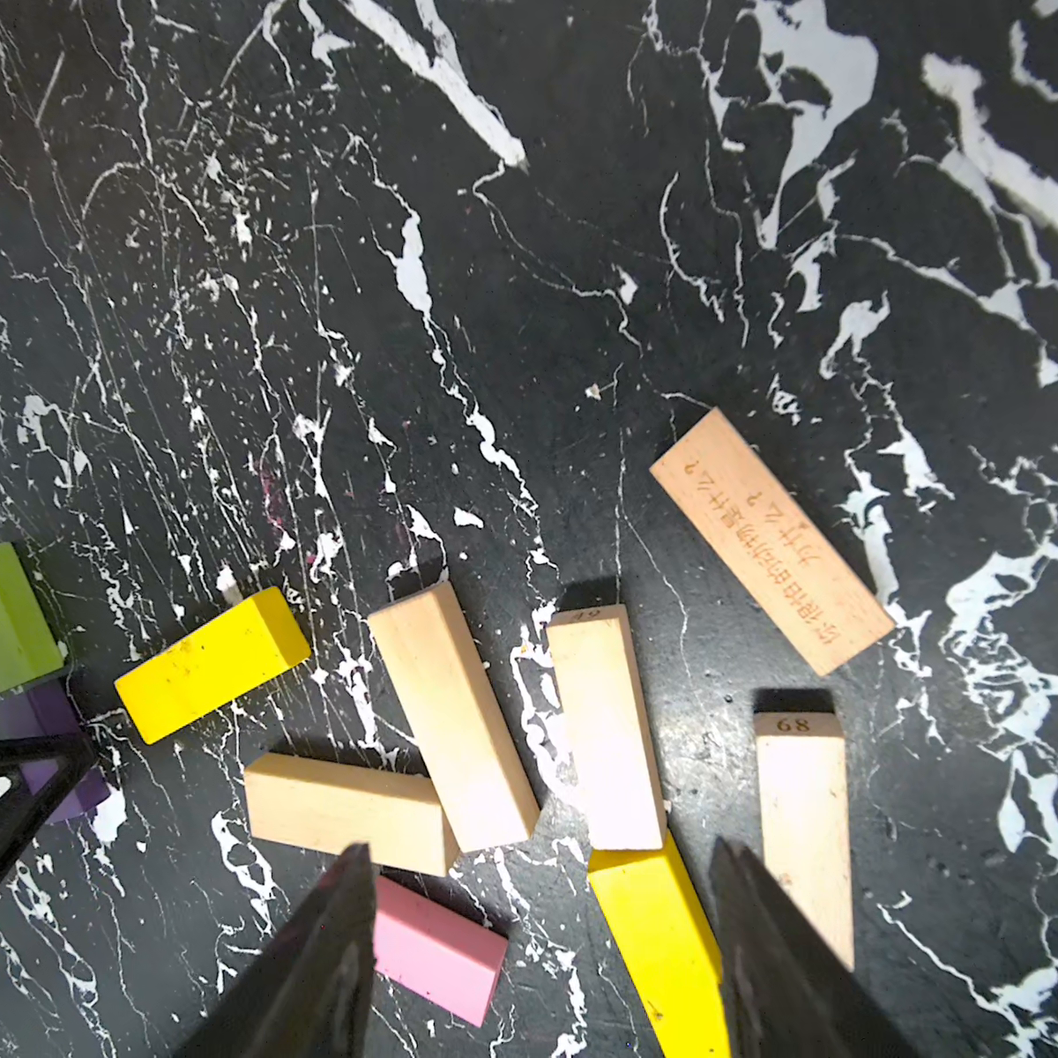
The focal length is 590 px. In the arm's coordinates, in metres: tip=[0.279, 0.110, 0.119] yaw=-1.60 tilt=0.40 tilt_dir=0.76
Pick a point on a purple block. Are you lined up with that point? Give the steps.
Purple block: at (36, 711)
Where the gripper would land: (648, 638)
Offset right in the image ≈ -0.278 m
Offset up in the image ≈ -0.058 m
Image right, in the arm's axes = (cos(yaw), sin(yaw)) = (cos(-1.60), sin(-1.60)) = (-0.029, -1.000)
Image up, in the arm's axes = (-sin(yaw), cos(yaw)) = (1.000, -0.029)
Move = offset right × image right + offset up × image up = -0.278 × (-0.029, -1.000) + (-0.058) × (1.000, -0.029) = (-0.050, 0.280) m
New position = tip + move = (0.279, 0.110) + (-0.050, 0.280) = (0.229, 0.390) m
Length of the move = √((-0.050)² + 0.280²) = 0.284 m
Lined up (within 0.02 m)? 0.284 ≥ 0.02, so no
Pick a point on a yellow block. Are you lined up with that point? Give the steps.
Yellow block: at (248, 644)
Where the gripper would land: (648, 638)
Offset right in the image ≈ -0.152 m
Offset up in the image ≈ -0.014 m
Image right, in the arm's axes = (cos(yaw), sin(yaw)) = (cos(-1.60), sin(-1.60)) = (-0.029, -1.000)
Image up, in the arm's axes = (-sin(yaw), cos(yaw)) = (1.000, -0.029)
Move = offset right × image right + offset up × image up = -0.152 × (-0.029, -1.000) + (-0.014) × (1.000, -0.029) = (-0.010, 0.152) m
New position = tip + move = (0.279, 0.110) + (-0.010, 0.152) = (0.269, 0.262) m
Length of the move = √((-0.010)² + 0.152²) = 0.152 m
Lined up (within 0.02 m)? 0.152 ≥ 0.02, so no
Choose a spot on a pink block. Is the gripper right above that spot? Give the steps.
Pink block: at (435, 953)
Where the gripper would land: (648, 638)
Offset right in the image ≈ -0.076 m
Offset up in the image ≈ -0.124 m
Image right, in the arm's axes = (cos(yaw), sin(yaw)) = (cos(-1.60), sin(-1.60)) = (-0.029, -1.000)
Image up, in the arm's axes = (-sin(yaw), cos(yaw)) = (1.000, -0.029)
Move = offset right × image right + offset up × image up = -0.076 × (-0.029, -1.000) + (-0.124) × (1.000, -0.029) = (-0.122, 0.080) m
New position = tip + move = (0.279, 0.110) + (-0.122, 0.080) = (0.157, 0.190) m
Length of the move = √((-0.122)² + 0.080²) = 0.146 m
Lined up (within 0.02 m)? 0.146 ≥ 0.02, so no
